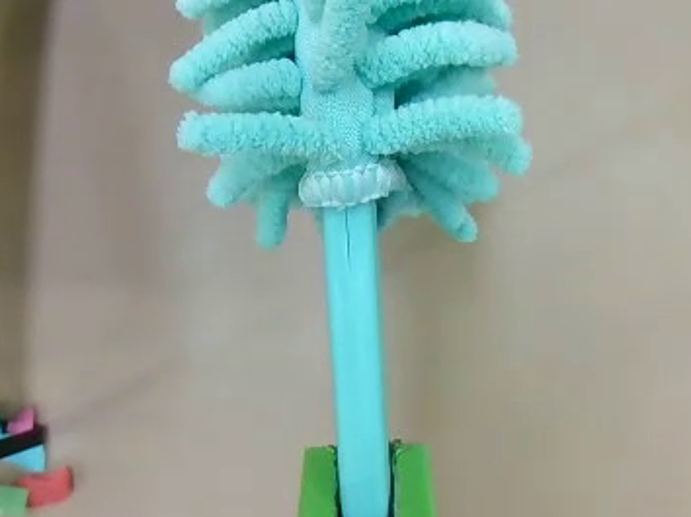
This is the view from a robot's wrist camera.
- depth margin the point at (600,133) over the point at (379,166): 246 mm
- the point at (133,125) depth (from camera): 390 mm
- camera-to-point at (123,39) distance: 395 mm
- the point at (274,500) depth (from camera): 368 mm
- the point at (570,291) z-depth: 356 mm
